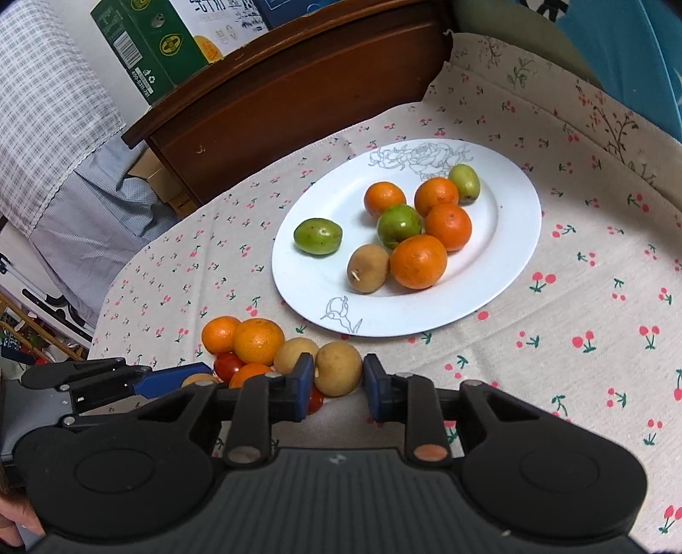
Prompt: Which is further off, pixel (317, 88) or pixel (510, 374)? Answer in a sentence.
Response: Pixel (317, 88) is more distant.

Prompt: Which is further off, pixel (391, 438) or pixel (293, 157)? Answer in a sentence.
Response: Pixel (293, 157) is more distant.

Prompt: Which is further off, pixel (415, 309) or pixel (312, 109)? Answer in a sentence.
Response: Pixel (312, 109) is more distant.

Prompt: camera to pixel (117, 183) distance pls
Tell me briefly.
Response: Somewhere near 20.1 inches.

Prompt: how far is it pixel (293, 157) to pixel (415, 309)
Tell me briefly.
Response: Straight line: 11.4 inches.

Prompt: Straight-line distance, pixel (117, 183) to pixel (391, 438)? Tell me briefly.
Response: Somewhere around 26.3 inches.

